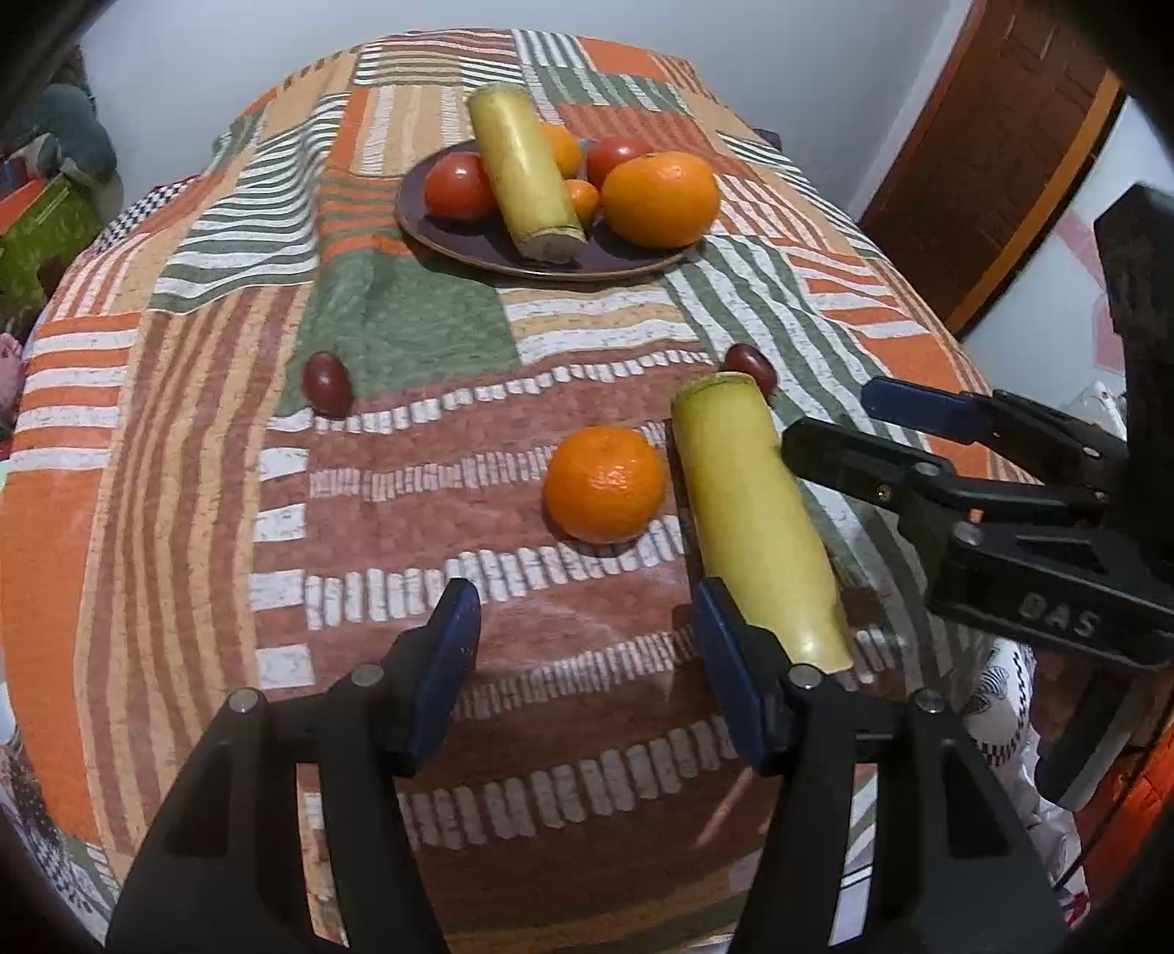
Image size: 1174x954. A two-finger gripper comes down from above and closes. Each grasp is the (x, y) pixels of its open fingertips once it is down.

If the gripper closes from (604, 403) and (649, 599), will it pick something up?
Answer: Yes

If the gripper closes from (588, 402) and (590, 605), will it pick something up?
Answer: Yes

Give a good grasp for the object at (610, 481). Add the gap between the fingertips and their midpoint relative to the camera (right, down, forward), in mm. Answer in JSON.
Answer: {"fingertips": [[598, 406], [618, 600]], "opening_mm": 70, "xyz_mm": [6, 5, 141]}

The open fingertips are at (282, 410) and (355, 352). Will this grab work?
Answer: Yes

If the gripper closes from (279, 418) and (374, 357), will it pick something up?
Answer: Yes

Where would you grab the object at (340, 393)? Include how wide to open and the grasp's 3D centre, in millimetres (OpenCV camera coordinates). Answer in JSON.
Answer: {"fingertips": [[280, 411], [373, 363]], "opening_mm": 42, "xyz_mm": [-102, -34, 152]}

